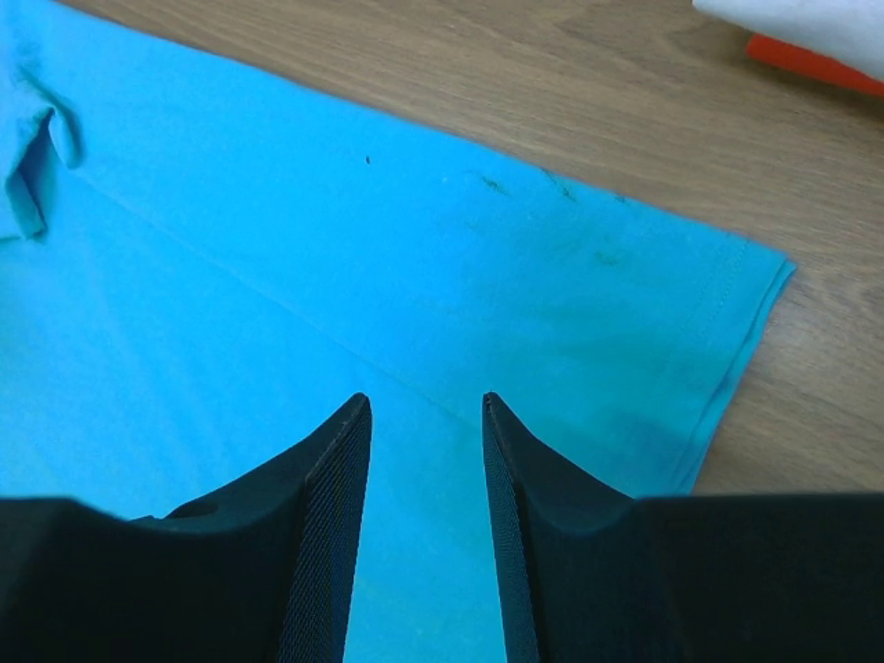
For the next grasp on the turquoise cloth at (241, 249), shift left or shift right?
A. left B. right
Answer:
A. left
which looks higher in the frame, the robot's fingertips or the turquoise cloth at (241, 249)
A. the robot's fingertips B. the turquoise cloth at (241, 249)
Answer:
B. the turquoise cloth at (241, 249)
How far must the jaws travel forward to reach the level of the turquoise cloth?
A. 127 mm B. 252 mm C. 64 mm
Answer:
A. 127 mm
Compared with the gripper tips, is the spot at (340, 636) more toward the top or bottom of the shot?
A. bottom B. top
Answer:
A. bottom
